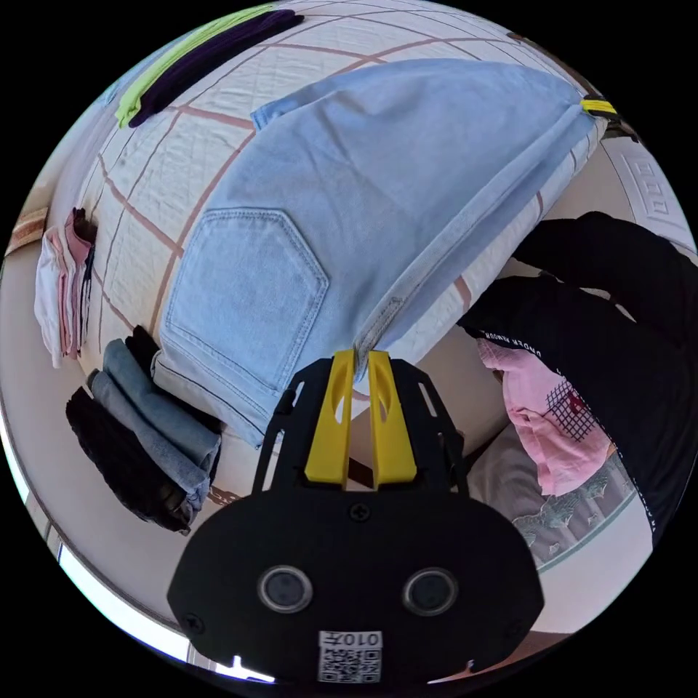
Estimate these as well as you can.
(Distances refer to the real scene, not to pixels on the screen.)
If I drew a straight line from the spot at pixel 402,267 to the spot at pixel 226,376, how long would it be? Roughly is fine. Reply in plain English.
Best guess: 0.25 m.

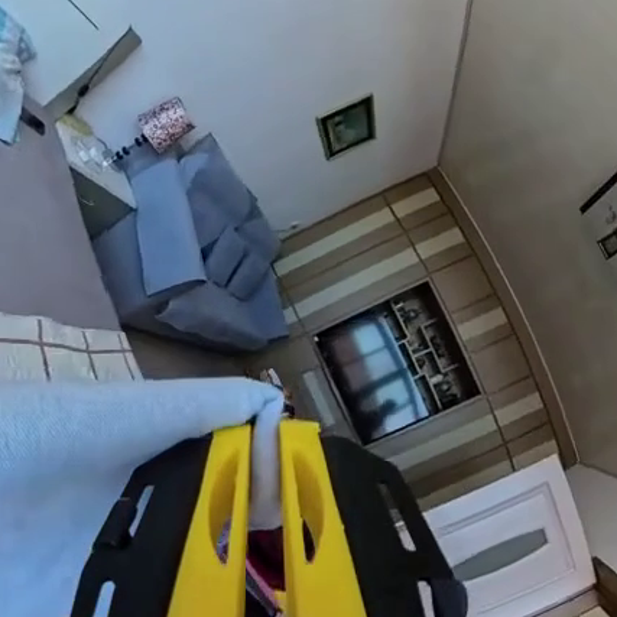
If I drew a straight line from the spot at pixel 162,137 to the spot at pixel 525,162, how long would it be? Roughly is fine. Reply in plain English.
Best guess: 2.48 m.

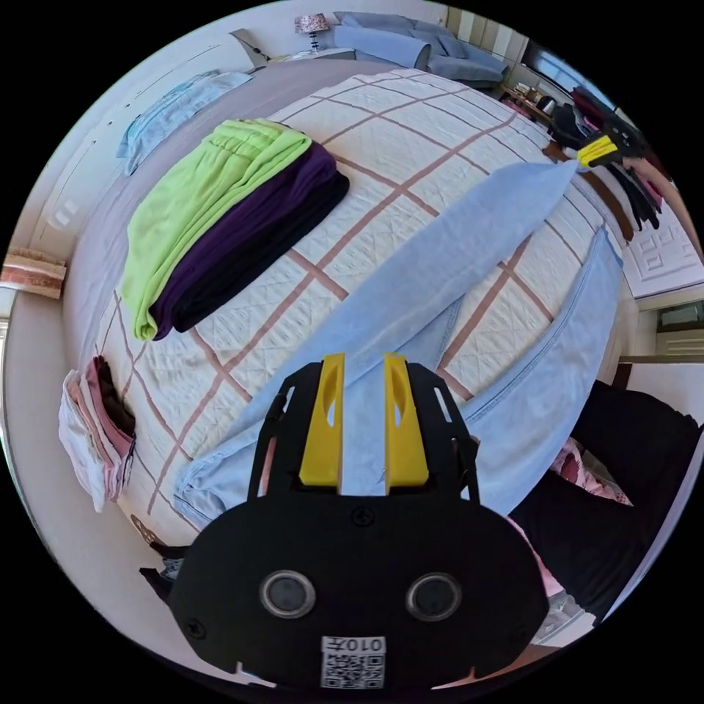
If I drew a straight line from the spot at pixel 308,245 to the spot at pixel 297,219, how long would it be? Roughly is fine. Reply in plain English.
Best guess: 0.04 m.

